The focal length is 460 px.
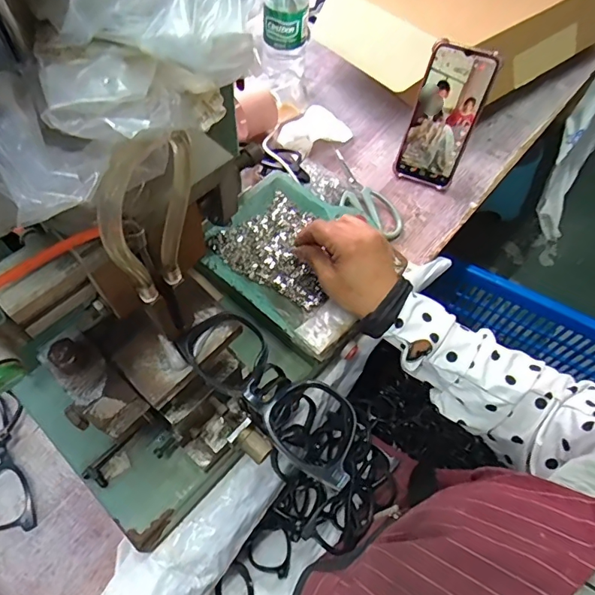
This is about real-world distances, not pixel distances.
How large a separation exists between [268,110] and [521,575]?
55.9 cm

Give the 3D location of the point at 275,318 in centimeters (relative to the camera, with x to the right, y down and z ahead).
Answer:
(-2.2, 2.0, 44.8)

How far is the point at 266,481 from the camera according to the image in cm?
45.2

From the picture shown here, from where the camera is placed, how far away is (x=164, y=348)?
30.5 centimetres

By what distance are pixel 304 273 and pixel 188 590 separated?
0.305m

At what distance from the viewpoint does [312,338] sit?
1.433ft

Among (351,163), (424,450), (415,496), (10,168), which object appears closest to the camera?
(10,168)

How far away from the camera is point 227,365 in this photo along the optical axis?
370 mm

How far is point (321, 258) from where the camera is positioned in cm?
44.6

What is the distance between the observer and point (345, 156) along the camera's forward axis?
0.663m

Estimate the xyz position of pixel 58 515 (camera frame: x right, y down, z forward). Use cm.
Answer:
(-21.6, 19.6, 42.0)

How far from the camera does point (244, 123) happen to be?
61.6cm

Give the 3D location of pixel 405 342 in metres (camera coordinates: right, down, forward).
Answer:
(0.096, 0.040, 0.417)

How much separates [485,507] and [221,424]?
0.693ft

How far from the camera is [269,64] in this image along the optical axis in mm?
705

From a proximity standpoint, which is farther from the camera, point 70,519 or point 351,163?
point 351,163

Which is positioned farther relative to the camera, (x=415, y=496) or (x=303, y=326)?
(x=415, y=496)

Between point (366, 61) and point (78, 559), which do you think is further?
point (366, 61)

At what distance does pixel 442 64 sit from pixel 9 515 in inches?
25.67

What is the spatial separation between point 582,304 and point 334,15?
1.174 meters

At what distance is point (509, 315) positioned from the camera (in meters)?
1.031

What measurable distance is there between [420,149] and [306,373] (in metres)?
0.348

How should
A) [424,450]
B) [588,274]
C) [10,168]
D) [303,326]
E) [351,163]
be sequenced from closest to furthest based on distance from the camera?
[10,168], [303,326], [351,163], [424,450], [588,274]
